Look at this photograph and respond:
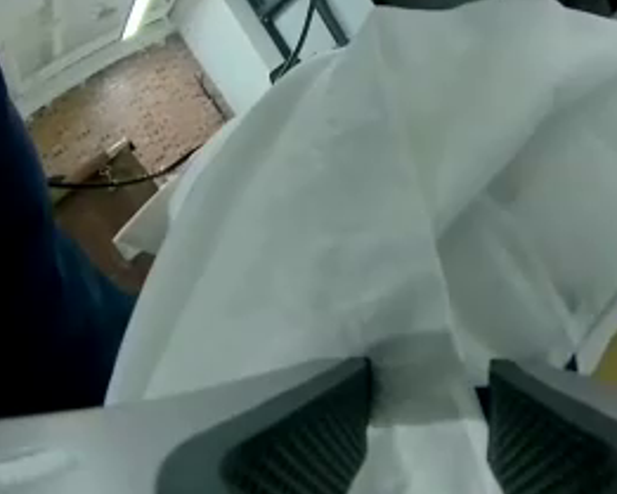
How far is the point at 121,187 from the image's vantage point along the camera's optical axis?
3.270 feet

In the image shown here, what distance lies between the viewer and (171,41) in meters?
4.509

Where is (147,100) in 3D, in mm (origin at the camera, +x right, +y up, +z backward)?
(-2135, 1763, -4436)

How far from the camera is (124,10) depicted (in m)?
3.855

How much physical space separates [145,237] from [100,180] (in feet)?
1.681

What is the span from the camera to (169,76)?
4534 millimetres

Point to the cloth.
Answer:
(455, 166)

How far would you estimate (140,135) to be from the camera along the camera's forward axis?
4.423m

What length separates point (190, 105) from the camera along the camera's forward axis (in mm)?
4673

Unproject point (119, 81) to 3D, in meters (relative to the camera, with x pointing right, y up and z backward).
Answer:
(-2.483, 1.935, -4.253)

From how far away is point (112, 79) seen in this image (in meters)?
4.214

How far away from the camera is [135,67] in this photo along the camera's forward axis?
433.1 centimetres
